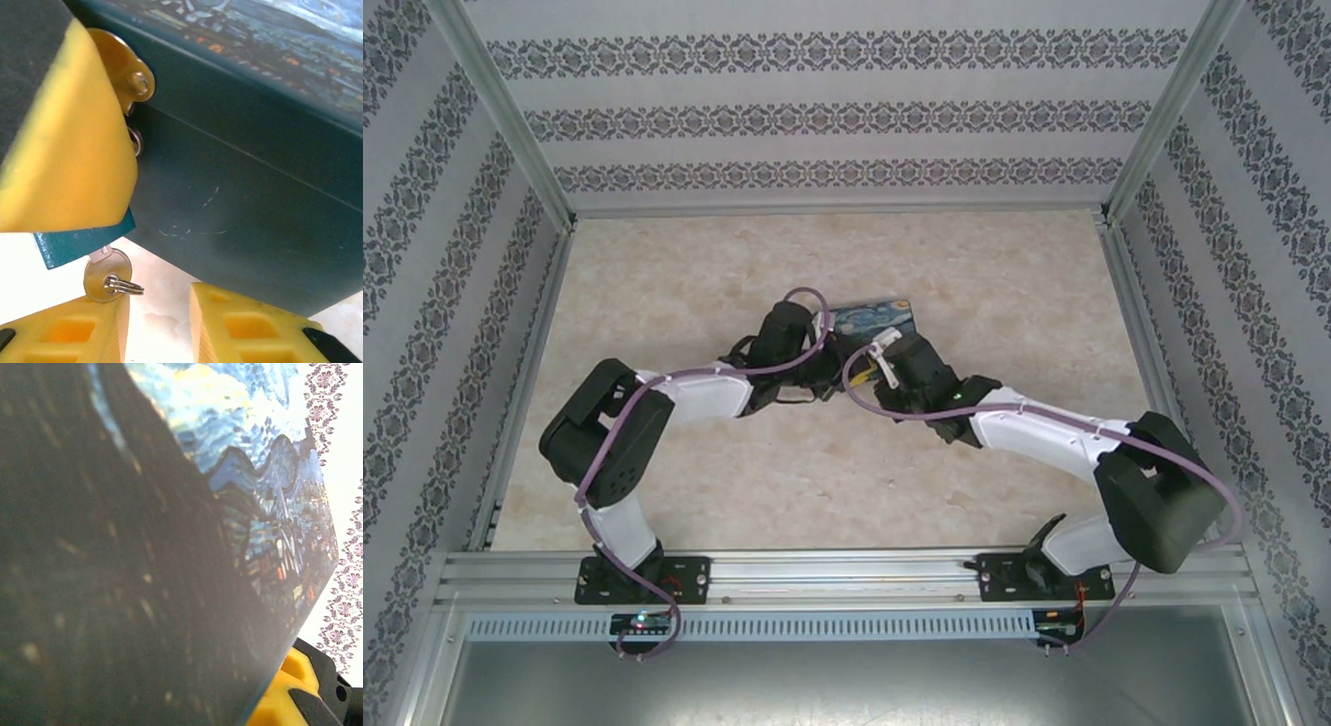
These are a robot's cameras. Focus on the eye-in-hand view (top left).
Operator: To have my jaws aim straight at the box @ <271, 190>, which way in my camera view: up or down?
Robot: Up
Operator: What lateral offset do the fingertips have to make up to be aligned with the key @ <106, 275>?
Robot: 0.014 m left
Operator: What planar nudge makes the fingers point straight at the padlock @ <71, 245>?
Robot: 0.020 m left, then 0.031 m up
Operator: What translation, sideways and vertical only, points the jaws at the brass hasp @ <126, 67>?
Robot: 0.007 m left, then 0.068 m up
